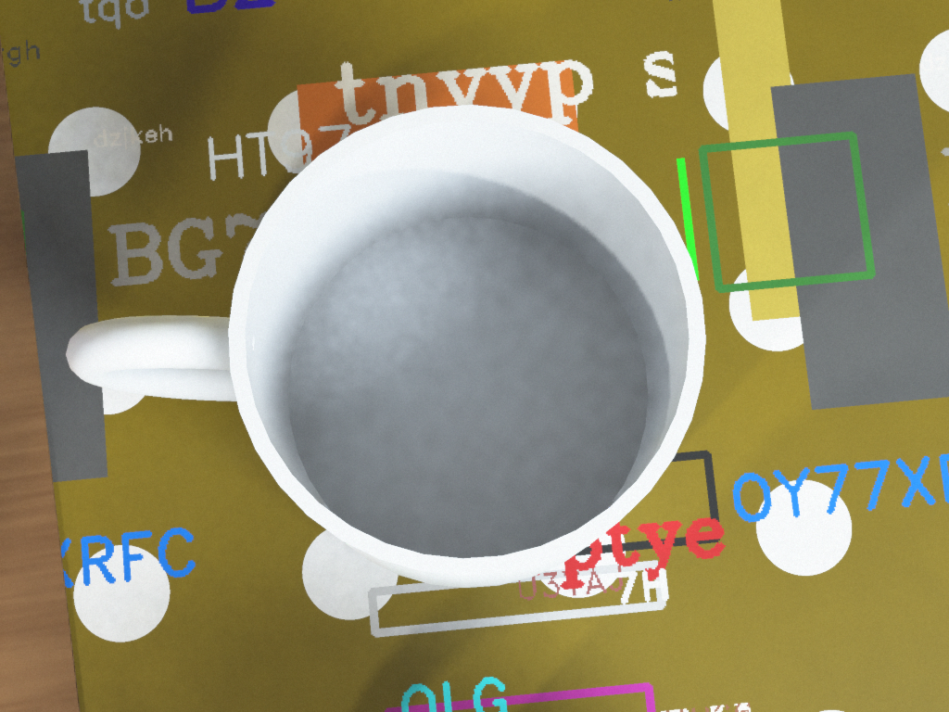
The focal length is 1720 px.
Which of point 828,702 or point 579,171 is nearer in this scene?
point 579,171

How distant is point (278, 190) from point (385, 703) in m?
0.118

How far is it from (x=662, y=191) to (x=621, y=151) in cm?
1.3

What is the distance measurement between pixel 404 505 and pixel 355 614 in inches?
1.04

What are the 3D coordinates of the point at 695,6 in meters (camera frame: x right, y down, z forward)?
(0.052, -0.082, 0.403)

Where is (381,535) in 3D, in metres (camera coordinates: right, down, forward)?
(-0.021, 0.040, 0.379)

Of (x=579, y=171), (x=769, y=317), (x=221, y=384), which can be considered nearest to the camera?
(x=579, y=171)

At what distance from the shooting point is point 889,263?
0.393m

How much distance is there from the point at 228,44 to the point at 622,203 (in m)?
0.122

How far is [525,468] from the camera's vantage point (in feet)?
1.250

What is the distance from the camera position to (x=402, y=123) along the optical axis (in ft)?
1.040

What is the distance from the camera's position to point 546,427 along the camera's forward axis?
38.2cm

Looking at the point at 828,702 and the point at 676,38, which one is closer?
the point at 828,702

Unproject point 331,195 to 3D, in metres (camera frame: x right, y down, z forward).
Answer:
(-0.028, -0.031, 0.332)

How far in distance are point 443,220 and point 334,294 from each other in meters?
0.030

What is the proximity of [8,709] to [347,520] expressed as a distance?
0.084m

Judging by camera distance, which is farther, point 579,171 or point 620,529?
point 620,529

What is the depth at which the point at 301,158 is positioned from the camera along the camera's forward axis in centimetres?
39.7

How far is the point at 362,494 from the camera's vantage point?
1.247 feet

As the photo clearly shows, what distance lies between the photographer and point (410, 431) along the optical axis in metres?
0.382

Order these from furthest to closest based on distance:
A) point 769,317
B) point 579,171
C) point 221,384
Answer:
point 769,317
point 221,384
point 579,171

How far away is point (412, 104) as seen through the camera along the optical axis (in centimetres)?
39.9

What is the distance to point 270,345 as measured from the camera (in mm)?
346
